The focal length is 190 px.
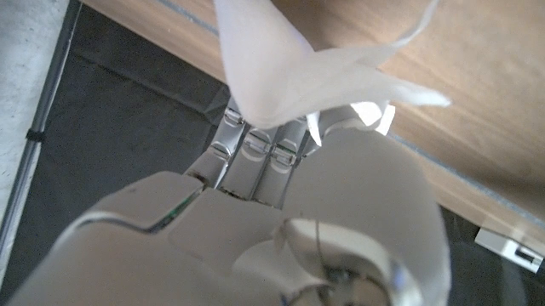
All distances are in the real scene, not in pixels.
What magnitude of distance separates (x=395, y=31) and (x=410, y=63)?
0.03 meters

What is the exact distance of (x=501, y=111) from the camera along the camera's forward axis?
123mm

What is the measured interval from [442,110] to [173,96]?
53.0cm

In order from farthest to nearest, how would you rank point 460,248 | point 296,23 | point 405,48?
1. point 460,248
2. point 296,23
3. point 405,48

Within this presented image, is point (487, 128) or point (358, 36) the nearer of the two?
point (358, 36)

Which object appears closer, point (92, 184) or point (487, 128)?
point (487, 128)

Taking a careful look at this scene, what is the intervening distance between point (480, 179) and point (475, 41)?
239 millimetres

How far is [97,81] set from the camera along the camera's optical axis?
0.47 metres

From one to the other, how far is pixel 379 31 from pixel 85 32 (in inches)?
26.14

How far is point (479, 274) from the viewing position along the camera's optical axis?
759mm

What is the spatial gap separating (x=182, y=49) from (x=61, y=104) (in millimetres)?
376

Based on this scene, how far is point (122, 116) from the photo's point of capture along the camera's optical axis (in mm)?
485

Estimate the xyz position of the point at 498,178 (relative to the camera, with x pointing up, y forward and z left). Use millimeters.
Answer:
(-20, 216, -254)

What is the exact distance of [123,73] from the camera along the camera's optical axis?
475mm

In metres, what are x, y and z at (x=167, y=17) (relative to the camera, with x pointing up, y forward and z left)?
(0.178, 0.256, 0.147)

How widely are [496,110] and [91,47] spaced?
0.72 metres

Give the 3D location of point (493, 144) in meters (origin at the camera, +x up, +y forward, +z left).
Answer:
(0.012, 0.161, -0.185)

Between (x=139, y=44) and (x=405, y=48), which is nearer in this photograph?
(x=405, y=48)

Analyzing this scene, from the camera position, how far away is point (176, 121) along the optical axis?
0.49 meters

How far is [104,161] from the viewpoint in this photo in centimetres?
49.4

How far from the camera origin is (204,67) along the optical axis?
1.413 feet

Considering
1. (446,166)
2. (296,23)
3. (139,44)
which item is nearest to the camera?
(296,23)

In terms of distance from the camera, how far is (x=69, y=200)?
50.0 cm
